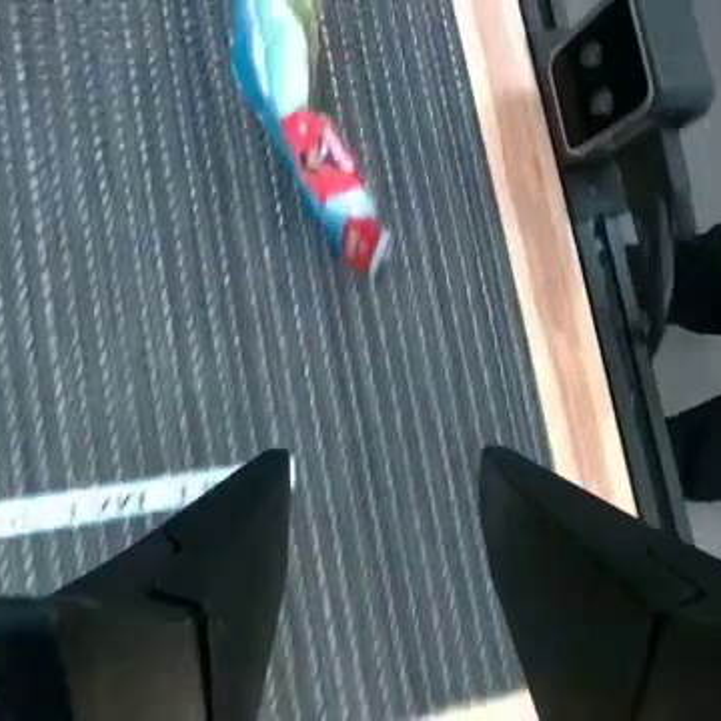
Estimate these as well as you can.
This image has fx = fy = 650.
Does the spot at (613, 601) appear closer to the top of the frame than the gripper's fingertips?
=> no
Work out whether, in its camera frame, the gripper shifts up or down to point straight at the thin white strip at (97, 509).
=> down
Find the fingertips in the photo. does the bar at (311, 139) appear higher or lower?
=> higher
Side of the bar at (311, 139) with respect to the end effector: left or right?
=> left
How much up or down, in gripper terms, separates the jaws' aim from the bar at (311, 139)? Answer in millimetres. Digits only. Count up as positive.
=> 53
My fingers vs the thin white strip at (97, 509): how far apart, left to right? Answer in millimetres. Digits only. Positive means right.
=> -85
